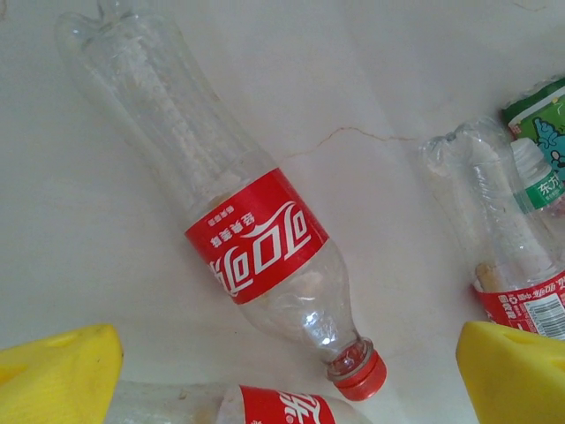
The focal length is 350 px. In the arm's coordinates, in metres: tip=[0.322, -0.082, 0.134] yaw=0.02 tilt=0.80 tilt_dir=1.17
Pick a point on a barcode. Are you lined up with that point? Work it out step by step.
Barcode: at (546, 311)
Where the gripper would land if lowered vertically: (210, 322)
Gap right in the picture ≈ 0.204 m
Gap up in the picture ≈ 0.003 m
Picture right, in the arm's axes = (cos(yaw), sin(yaw)) = (cos(0.02), sin(0.02)) = (1.000, 0.020)
Picture up, in the arm's axes = (-sin(yaw), cos(yaw)) = (-0.020, 1.000)
Move = gap right * picture right + gap up * picture up = 0.204 * (1.000, 0.020) + 0.003 * (-0.020, 1.000) = (0.204, 0.007) m
Goal = tip + move = (0.322, -0.082) + (0.204, 0.007) = (0.526, -0.075) m
Length of the move = sqrt(0.204^2 + 0.007^2) = 0.204 m
Lined up (within 0.02 m)? 0.204 >= 0.02, so no
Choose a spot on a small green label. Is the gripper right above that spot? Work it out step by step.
Small green label: at (544, 192)
Where the gripper would land if lowered vertically: (210, 322)
Gap right in the picture ≈ 0.240 m
Gap up in the picture ≈ 0.089 m
Picture right, in the arm's axes = (cos(yaw), sin(yaw)) = (cos(0.02), sin(0.02)) = (1.000, 0.020)
Picture up, in the arm's axes = (-sin(yaw), cos(yaw)) = (-0.020, 1.000)
Move = gap right * picture right + gap up * picture up = 0.240 * (1.000, 0.020) + 0.089 * (-0.020, 1.000) = (0.238, 0.094) m
Goal = tip + move = (0.322, -0.082) + (0.238, 0.094) = (0.560, 0.012) m
Length of the move = sqrt(0.238^2 + 0.094^2) = 0.256 m
Lined up (within 0.02 m)? 0.256 >= 0.02, so no
